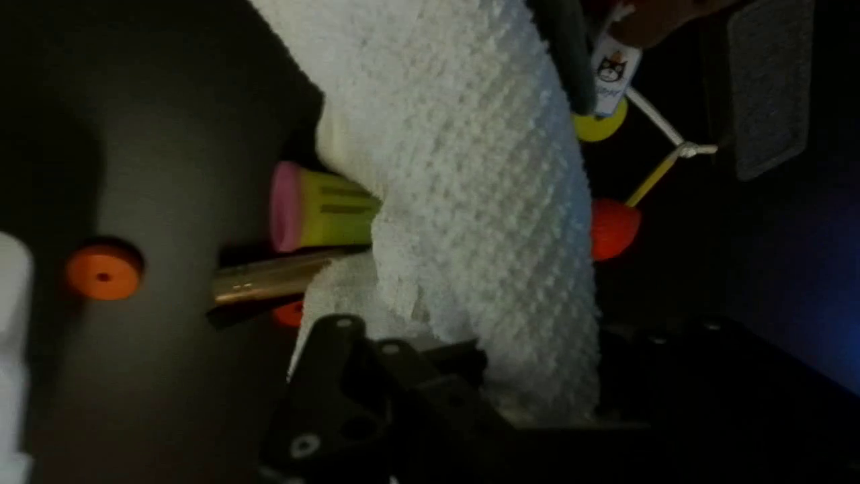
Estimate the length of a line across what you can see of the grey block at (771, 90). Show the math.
Physical size: about 7.2 cm
Opposite edges: (704, 90), (809, 90)
Size in pixels = 809 - 704 = 105 px
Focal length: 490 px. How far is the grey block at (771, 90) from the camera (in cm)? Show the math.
Depth = focal length * physical size / size in pixels = 490 * 7.2 / 105 = 33.6 cm
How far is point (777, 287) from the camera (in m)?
0.486
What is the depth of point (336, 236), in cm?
28.9
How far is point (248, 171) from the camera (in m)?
0.281
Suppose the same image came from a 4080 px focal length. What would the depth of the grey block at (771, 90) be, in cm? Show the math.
Depth = focal length * physical size / size in pixels = 4080 * 7.2 / 105 = 279.8 cm
